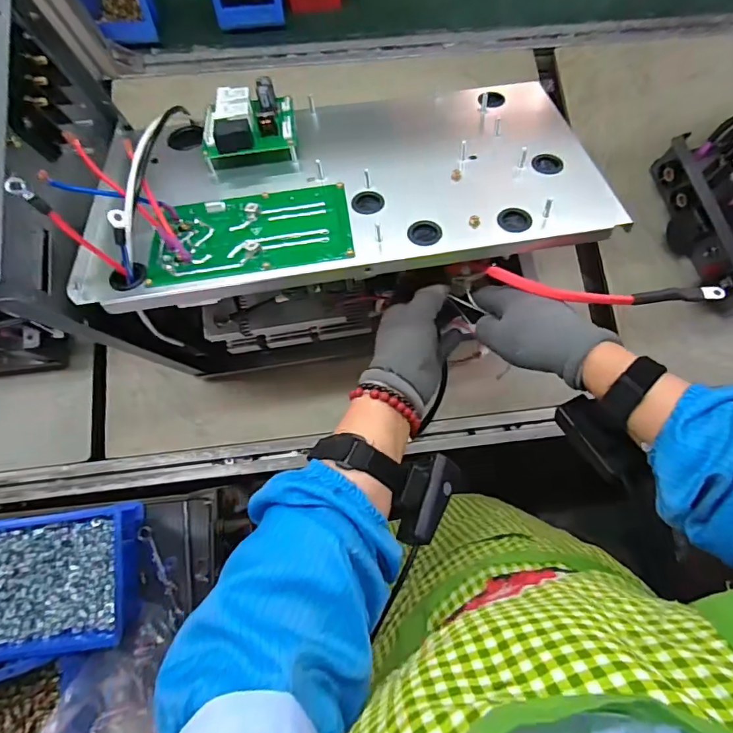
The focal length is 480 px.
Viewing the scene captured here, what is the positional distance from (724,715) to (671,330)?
611 millimetres

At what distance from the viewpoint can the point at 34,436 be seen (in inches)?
27.04

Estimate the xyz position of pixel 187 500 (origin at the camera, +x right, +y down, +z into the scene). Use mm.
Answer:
(-227, 168, 651)

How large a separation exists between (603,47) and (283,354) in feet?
2.454

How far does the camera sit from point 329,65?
76.2 centimetres

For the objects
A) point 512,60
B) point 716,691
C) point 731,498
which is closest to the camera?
point 716,691

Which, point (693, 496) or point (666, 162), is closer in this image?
point (693, 496)

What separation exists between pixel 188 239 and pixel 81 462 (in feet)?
1.404

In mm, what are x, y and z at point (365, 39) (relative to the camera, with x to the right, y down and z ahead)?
(-1, -554, 767)

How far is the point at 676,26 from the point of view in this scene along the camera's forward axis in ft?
2.430

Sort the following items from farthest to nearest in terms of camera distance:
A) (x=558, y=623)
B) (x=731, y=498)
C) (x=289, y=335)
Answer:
1. (x=289, y=335)
2. (x=731, y=498)
3. (x=558, y=623)

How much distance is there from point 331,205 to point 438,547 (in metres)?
0.389

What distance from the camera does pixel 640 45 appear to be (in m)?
0.742

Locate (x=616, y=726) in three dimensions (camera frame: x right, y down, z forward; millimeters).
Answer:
(94, 133, 182)

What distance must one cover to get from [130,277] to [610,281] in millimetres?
636

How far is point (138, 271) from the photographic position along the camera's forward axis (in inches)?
16.05

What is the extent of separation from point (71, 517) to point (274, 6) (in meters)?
0.791

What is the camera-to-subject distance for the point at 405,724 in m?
0.194

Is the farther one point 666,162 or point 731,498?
point 666,162

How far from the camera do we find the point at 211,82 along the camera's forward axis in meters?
0.775

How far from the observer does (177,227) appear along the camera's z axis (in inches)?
16.91

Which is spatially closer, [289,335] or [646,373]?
[646,373]

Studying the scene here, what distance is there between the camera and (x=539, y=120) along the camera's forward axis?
46.3 centimetres
